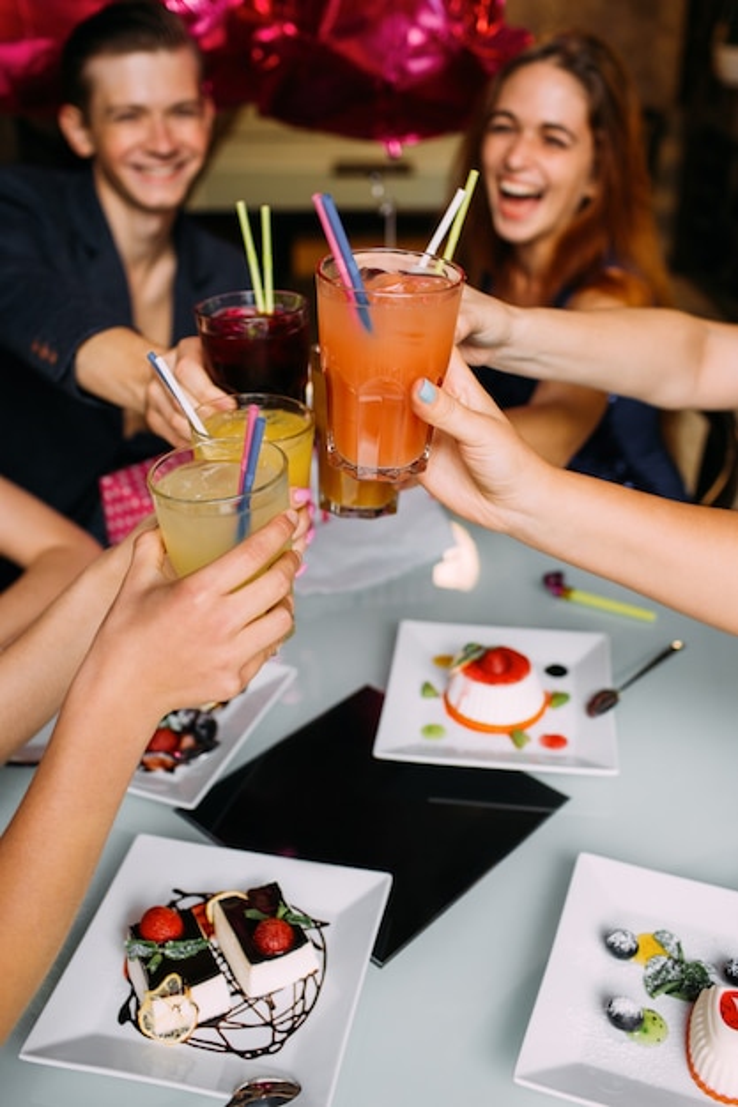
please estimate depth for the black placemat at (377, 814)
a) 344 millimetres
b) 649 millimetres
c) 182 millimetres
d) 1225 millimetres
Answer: d
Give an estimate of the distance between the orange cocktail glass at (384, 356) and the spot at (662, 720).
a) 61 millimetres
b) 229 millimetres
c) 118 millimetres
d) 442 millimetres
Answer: d
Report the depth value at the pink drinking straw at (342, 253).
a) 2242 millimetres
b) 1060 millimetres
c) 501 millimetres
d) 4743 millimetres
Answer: b
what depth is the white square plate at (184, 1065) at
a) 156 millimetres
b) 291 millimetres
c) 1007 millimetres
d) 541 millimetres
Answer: c
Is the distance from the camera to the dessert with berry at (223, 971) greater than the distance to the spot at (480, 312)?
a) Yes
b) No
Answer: b
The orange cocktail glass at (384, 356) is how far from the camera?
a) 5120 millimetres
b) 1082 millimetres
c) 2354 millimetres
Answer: b
